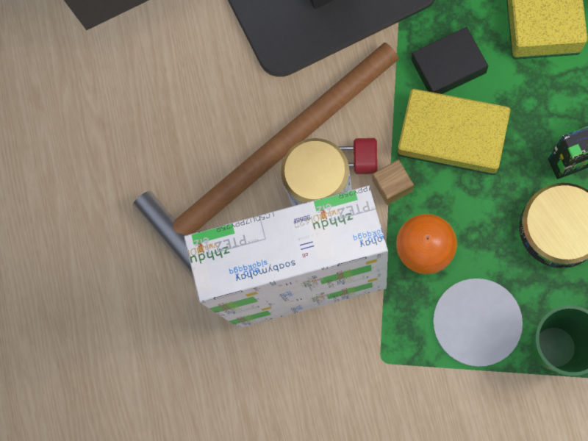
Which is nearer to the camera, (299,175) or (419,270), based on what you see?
(299,175)

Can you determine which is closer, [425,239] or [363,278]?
[363,278]

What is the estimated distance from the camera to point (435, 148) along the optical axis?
97.9cm

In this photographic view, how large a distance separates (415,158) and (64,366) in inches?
17.33

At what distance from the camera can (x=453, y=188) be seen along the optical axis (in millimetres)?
997

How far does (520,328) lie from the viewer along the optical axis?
3.136 ft

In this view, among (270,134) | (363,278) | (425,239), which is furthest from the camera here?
(270,134)

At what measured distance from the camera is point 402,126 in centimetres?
101.7

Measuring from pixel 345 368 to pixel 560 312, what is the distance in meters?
0.23

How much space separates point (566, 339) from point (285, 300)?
0.30 metres

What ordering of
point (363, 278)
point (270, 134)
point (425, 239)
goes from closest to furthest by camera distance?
point (363, 278) → point (425, 239) → point (270, 134)

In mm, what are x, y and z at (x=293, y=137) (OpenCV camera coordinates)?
(0, -90, 1001)

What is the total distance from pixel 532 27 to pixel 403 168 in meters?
0.20

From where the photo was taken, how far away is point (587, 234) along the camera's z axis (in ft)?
3.08

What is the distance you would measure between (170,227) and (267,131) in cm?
15.3

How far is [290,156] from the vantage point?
894 millimetres

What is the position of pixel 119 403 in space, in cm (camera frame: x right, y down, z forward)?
(-18.5, 19.4, 98.2)

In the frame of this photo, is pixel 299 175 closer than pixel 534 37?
Yes

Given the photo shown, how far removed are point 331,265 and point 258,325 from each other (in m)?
0.24

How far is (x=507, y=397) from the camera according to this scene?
94.7cm

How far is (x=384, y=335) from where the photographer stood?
0.97 m

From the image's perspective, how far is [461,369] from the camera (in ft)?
3.14

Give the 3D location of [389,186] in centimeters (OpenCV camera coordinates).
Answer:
(10.0, -3.6, 97.2)
